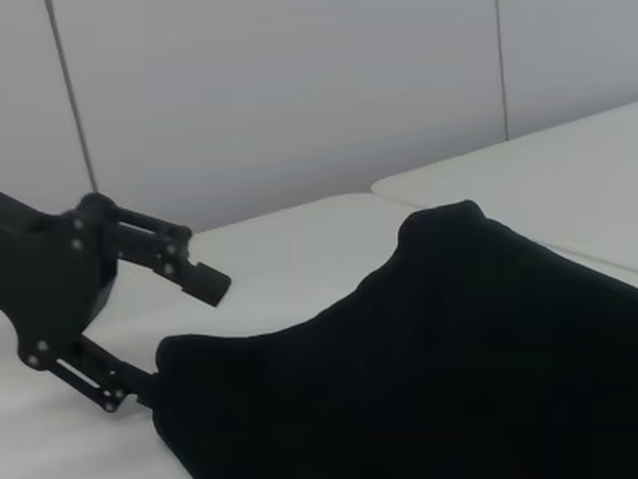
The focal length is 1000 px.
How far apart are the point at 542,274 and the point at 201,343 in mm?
203

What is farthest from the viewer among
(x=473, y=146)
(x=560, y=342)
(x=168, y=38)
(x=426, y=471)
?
(x=473, y=146)

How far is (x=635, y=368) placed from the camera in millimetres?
459

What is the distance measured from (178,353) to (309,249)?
18.8 cm

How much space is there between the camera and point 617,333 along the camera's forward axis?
49.7 cm

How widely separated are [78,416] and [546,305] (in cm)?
25.4

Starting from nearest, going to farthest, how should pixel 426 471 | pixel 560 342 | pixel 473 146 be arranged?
1. pixel 426 471
2. pixel 560 342
3. pixel 473 146

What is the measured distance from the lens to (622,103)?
1.01m

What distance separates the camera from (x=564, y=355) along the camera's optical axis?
0.48 m

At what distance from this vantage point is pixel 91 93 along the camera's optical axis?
0.80 meters

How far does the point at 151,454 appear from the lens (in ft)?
1.51

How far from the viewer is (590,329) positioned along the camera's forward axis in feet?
1.67

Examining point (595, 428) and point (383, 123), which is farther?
point (383, 123)

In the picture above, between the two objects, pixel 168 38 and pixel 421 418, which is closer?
pixel 421 418

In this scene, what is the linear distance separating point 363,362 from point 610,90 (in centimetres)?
60.0

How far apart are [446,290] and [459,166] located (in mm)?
310

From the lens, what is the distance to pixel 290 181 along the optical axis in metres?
0.88

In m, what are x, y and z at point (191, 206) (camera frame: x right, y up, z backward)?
(-0.107, 0.028, -0.852)

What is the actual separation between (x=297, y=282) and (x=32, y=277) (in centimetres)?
22.5

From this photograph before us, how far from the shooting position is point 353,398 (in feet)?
1.54

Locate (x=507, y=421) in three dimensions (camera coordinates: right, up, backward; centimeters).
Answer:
(8.2, -8.0, -43.1)

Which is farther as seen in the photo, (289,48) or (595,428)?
(289,48)

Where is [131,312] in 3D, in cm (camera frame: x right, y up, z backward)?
(-11.9, -4.7, -64.7)
